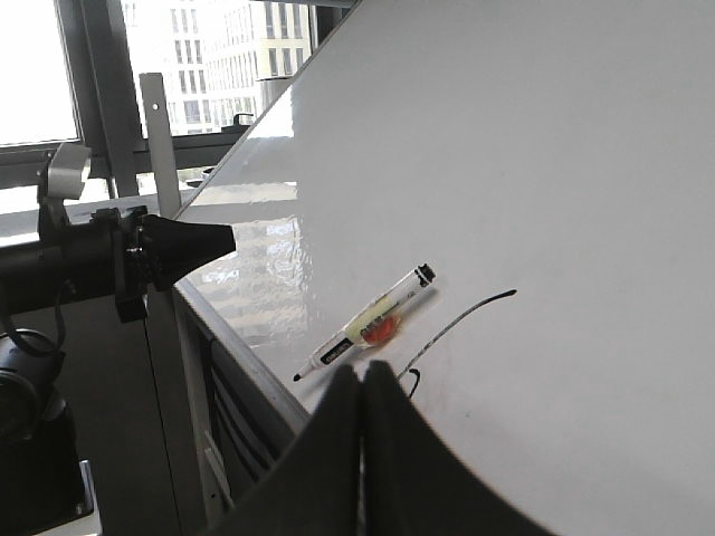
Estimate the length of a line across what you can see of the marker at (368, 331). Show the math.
Physical span ≈ 2.7 cm
Edges: (355, 317), (378, 343)
Span in pixels = √((378 - 355)² + (343 - 317)²) = 35 px
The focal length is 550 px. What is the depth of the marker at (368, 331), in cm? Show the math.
Distance from the camera = focal length · physical span / span in pixels = 550 · 2.7 / 35 = 42.4 cm
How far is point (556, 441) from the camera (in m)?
0.286
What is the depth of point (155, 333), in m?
1.176
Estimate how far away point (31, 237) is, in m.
0.423
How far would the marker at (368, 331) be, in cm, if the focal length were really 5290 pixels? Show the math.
Distance from the camera = focal length · physical span / span in pixels = 5290 · 2.7 / 35 = 408.1 cm
